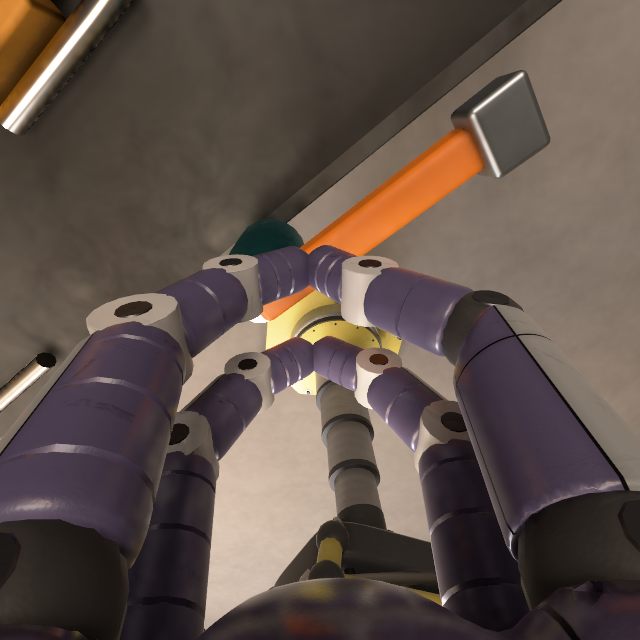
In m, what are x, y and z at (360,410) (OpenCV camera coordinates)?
(0.117, 0.261, 0.962)

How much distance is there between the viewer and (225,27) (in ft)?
0.90

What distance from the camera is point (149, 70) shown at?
287mm

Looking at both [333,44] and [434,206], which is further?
[434,206]

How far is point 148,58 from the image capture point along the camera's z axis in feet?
0.93

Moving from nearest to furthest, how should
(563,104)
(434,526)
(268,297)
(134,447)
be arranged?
1. (134,447)
2. (434,526)
3. (268,297)
4. (563,104)

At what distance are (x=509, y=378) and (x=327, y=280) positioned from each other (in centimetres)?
9.9

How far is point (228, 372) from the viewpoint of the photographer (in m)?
0.18

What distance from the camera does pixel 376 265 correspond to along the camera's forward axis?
0.487 ft

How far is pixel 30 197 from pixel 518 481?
44.7 centimetres

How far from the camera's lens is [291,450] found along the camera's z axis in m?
1.75

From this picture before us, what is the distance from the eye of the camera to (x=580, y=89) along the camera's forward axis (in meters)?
1.03

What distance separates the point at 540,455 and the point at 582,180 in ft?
4.90

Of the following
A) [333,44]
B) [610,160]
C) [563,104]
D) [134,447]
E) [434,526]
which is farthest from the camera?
[610,160]

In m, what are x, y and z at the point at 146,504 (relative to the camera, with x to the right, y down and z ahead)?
(-0.034, 0.037, 0.066)

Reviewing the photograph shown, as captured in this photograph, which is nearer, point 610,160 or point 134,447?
point 134,447

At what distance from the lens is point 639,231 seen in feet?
4.13

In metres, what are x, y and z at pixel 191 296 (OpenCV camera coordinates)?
(-0.048, -0.009, 0.126)

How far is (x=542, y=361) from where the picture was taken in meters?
0.08

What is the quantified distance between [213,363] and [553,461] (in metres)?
1.50

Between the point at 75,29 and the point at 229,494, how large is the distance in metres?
2.07

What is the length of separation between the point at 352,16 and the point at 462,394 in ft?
1.07

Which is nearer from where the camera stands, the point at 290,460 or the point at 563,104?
the point at 563,104
